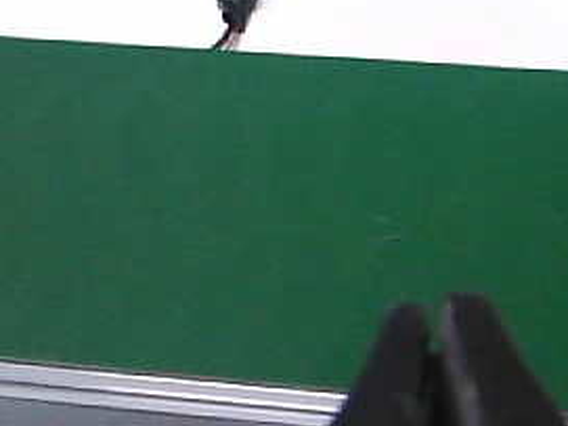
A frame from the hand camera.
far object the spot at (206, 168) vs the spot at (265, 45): spot at (265, 45)
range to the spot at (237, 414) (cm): 33.3
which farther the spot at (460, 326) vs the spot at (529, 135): spot at (529, 135)
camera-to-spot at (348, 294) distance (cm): 33.9
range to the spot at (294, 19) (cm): 54.4
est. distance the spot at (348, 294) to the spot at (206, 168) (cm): 7.9
